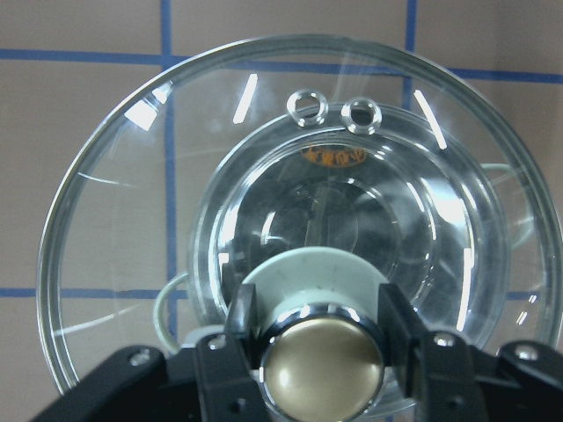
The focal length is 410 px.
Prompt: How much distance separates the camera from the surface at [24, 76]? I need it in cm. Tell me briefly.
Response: 40.0 centimetres, roughly.

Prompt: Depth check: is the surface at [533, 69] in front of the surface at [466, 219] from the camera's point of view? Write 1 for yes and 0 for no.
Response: 0

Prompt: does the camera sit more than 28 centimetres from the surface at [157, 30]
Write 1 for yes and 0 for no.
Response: 1

